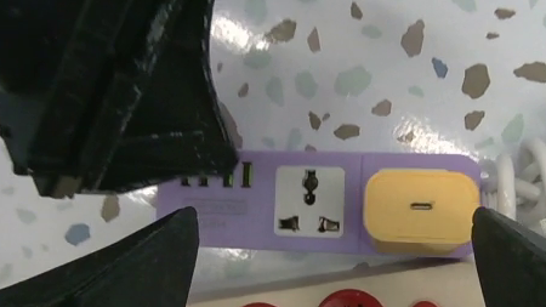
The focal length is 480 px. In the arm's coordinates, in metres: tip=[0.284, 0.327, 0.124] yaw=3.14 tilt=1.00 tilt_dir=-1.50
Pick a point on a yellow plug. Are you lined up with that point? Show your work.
Yellow plug: at (419, 210)
Going straight down, the gripper lands at: (356, 220)
Gap right in the image ≈ 0.028 m
Gap up in the image ≈ 0.003 m
Image right, in the arm's axes = (cos(yaw), sin(yaw)) = (cos(3.14), sin(3.14)) = (-1.000, 0.002)
Image up, in the arm's axes = (-sin(yaw), cos(yaw)) = (-0.002, -1.000)
Move = gap right × image right + gap up × image up = 0.028 × (-1.000, 0.002) + 0.003 × (-0.002, -1.000) = (-0.028, -0.003) m
Goal = tip + move = (0.284, 0.327) + (-0.028, -0.003) = (0.256, 0.324) m
Distance to move = √((-0.028)² + (-0.003)²) = 0.028 m
Lined up (within 0.02 m)? 0.028 ≥ 0.02, so no
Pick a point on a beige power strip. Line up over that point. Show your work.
Beige power strip: at (419, 297)
Going straight down, the gripper lands at: (356, 220)
Gap right in the image ≈ 0.029 m
Gap up in the image ≈ -0.037 m
Image right, in the arm's axes = (cos(yaw), sin(yaw)) = (cos(3.14), sin(3.14)) = (-1.000, 0.002)
Image up, in the arm's axes = (-sin(yaw), cos(yaw)) = (-0.002, -1.000)
Move = gap right × image right + gap up × image up = 0.029 × (-1.000, 0.002) + (-0.037) × (-0.002, -1.000) = (-0.029, 0.037) m
Goal = tip + move = (0.284, 0.327) + (-0.029, 0.037) = (0.255, 0.364) m
Distance to move = √((-0.029)² + 0.037²) = 0.047 m
Lined up before moving (within 0.02 m)? 0.047 ≥ 0.02, so no
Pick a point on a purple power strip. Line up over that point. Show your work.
Purple power strip: at (286, 200)
Going straight down, the gripper lands at: (356, 220)
Gap right in the image ≈ -0.033 m
Gap up in the image ≈ 0.009 m
Image right, in the arm's axes = (cos(yaw), sin(yaw)) = (cos(3.14), sin(3.14)) = (-1.000, 0.002)
Image up, in the arm's axes = (-sin(yaw), cos(yaw)) = (-0.002, -1.000)
Move = gap right × image right + gap up × image up = -0.033 × (-1.000, 0.002) + 0.009 × (-0.002, -1.000) = (0.033, -0.009) m
Goal = tip + move = (0.284, 0.327) + (0.033, -0.009) = (0.317, 0.318) m
Distance to move = √(0.033² + (-0.009)²) = 0.034 m
Lined up before moving (within 0.02 m)? 0.034 ≥ 0.02, so no
